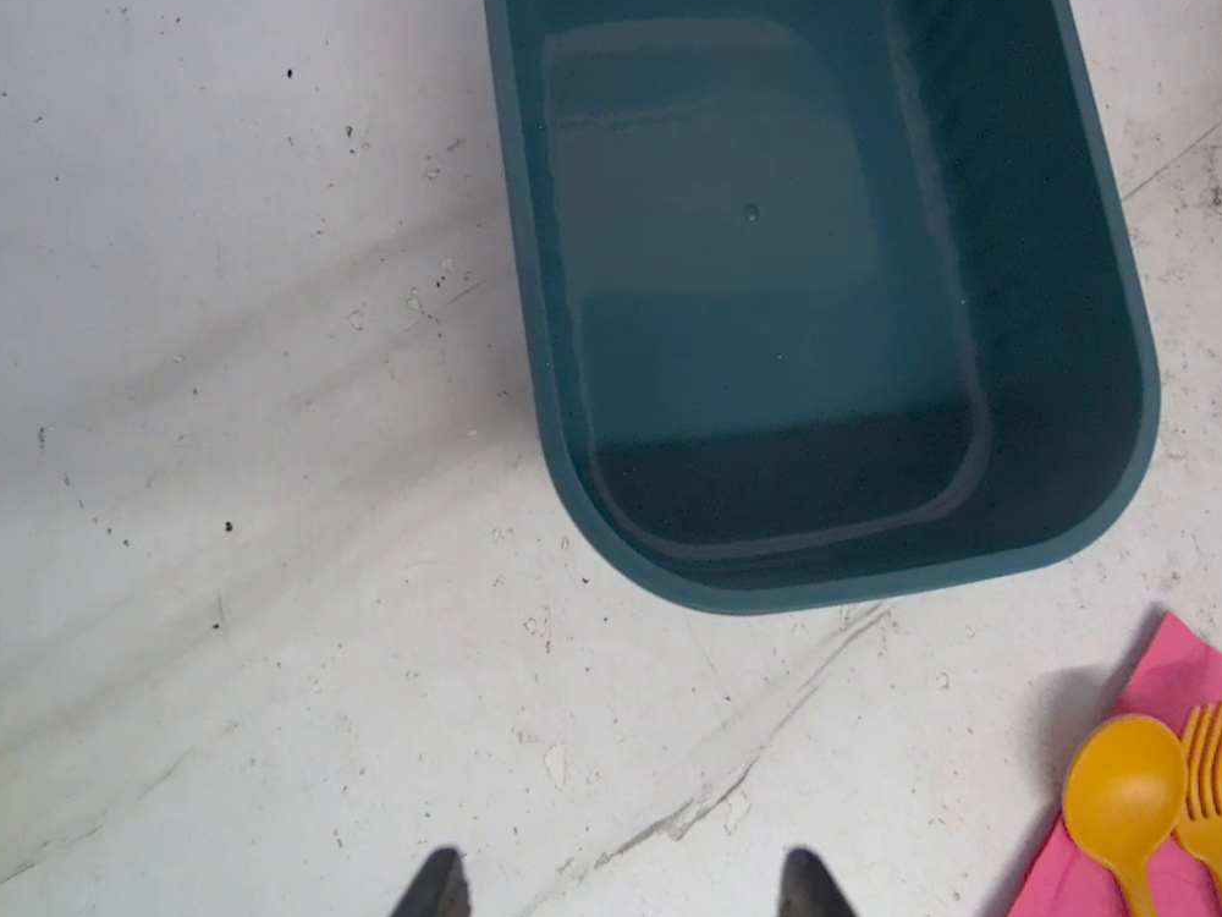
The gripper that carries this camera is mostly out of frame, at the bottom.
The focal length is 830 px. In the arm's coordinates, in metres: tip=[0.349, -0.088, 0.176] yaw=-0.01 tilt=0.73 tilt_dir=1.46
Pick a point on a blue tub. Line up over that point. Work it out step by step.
Blue tub: pixel (1118, 421)
Where the gripper would land: (574, 757)
Gap right in the picture ≈ 0.142 m
Gap up in the picture ≈ 0.083 m
Picture right, in the arm's axes = (cos(yaw), sin(yaw)) = (cos(-0.01), sin(-0.01)) = (1.000, -0.010)
Picture up, in the arm's axes = (-sin(yaw), cos(yaw)) = (0.010, 1.000)
Move = gap right * picture right + gap up * picture up = 0.142 * (1.000, -0.010) + 0.083 * (0.010, 1.000) = (0.143, 0.082) m
New position = tip + move = (0.349, -0.088) + (0.143, 0.082) = (0.492, -0.006) m
Length of the move = sqrt(0.143^2 + 0.082^2) = 0.165 m
Already lined up (within 0.02 m)? 0.165 >= 0.02, so no
